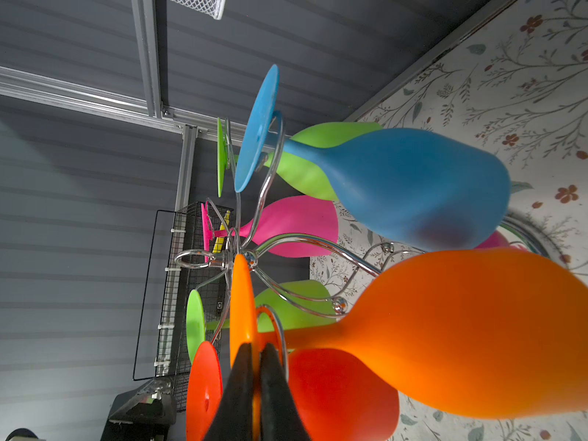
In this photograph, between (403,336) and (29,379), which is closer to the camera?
(403,336)

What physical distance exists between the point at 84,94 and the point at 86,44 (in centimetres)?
15.8

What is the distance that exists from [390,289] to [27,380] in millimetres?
721

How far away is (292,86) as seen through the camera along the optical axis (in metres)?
0.550

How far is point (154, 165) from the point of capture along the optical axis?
1.979 ft

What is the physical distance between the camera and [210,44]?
1.417 ft

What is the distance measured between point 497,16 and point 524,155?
0.183 metres

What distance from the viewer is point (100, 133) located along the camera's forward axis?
55.3cm

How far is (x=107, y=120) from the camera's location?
56.4cm

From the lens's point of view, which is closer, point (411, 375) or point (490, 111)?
point (411, 375)

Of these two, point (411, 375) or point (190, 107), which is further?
point (190, 107)

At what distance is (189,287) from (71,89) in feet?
1.732

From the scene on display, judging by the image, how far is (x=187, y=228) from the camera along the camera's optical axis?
23.86 inches

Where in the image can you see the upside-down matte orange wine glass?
(471,332)

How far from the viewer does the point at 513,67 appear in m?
0.344

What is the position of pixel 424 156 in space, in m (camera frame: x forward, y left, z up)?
(0.162, -0.077, 0.037)

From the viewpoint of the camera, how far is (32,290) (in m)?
0.456

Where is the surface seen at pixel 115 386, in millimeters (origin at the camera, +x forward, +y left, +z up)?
(508, 399, -349)
